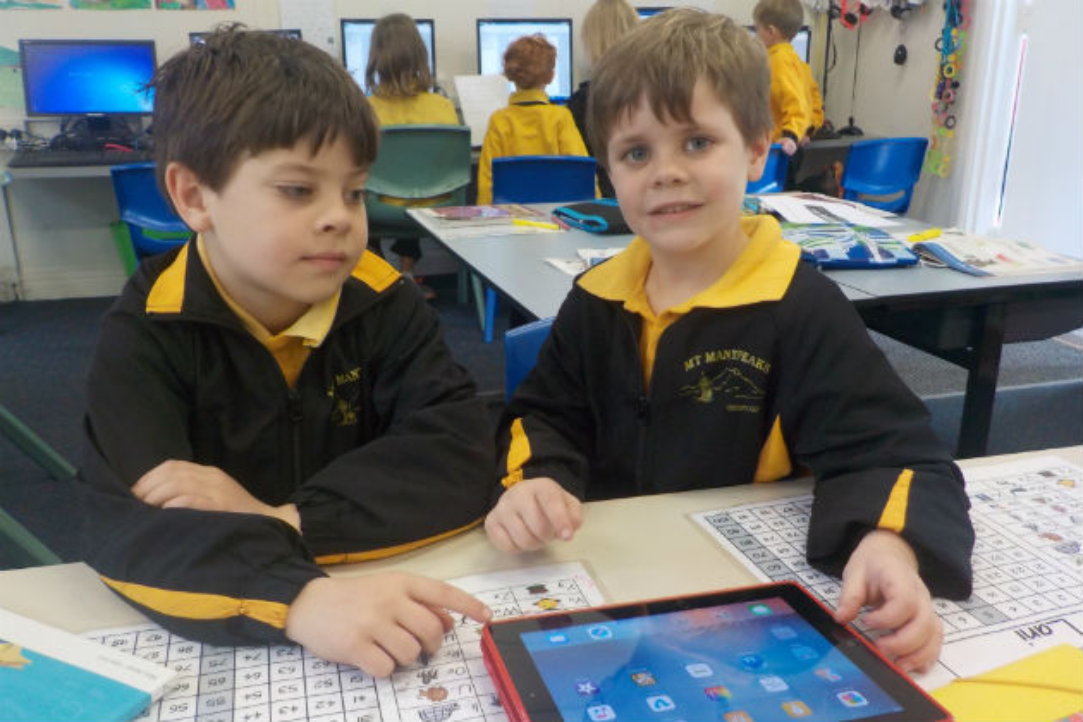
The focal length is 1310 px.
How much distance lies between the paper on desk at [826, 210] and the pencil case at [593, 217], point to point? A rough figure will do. About 0.5 meters.
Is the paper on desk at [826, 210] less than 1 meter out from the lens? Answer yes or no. No.
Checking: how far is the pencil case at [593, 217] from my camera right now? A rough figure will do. About 2.8 meters.
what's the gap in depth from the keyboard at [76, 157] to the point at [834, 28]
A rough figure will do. About 1.2 meters.
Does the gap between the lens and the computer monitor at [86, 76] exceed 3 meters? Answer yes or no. Yes.
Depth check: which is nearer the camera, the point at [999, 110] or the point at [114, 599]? The point at [114, 599].
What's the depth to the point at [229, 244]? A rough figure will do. About 1.7 meters.
